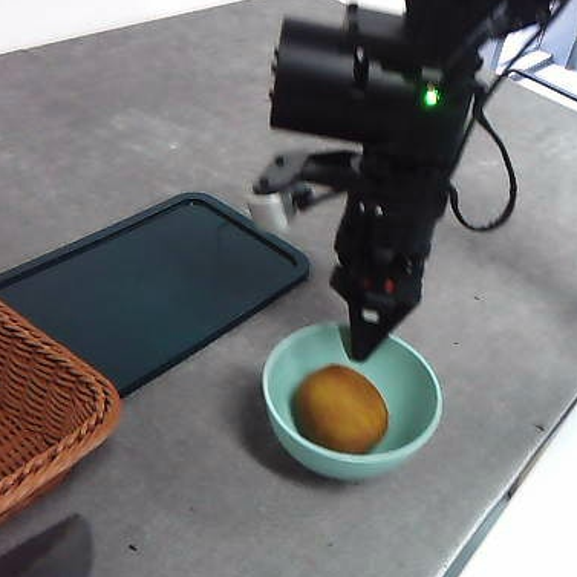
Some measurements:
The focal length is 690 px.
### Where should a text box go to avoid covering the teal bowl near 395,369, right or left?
Left

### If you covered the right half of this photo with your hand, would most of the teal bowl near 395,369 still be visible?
No

